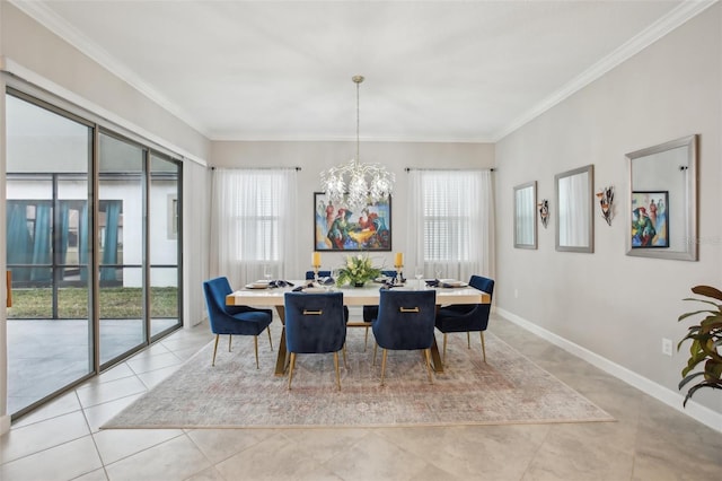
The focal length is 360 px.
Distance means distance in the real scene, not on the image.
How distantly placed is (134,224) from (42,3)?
2025 millimetres

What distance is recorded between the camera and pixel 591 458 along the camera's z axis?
2.01 meters

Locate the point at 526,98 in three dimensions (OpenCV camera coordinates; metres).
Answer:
(1.90, -1.63, 4.14)

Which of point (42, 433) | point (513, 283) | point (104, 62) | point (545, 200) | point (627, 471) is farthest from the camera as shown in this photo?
point (513, 283)

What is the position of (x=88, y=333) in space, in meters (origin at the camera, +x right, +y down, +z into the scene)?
(-2.39, 0.82, 3.16)

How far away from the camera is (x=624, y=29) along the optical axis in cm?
277

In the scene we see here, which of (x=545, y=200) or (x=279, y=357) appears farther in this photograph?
(x=545, y=200)

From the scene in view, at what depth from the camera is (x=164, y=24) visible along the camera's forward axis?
2.68m

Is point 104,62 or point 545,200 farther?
point 545,200

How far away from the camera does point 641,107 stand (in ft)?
9.51

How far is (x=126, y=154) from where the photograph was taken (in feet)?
12.1

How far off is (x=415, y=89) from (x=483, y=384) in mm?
2975

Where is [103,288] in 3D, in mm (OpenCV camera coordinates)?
(-2403, 447, 3352)

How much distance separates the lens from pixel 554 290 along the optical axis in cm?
412

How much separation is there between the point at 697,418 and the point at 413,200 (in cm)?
394

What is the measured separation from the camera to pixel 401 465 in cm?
197

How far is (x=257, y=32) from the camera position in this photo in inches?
109

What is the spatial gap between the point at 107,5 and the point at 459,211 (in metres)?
4.73

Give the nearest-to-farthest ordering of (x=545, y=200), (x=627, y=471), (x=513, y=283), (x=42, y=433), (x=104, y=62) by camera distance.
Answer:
(x=627, y=471)
(x=42, y=433)
(x=104, y=62)
(x=545, y=200)
(x=513, y=283)

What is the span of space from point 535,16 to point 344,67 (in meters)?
1.59

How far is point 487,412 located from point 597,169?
248 centimetres

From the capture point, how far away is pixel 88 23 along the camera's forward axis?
2.66m

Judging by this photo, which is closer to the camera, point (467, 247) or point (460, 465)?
point (460, 465)
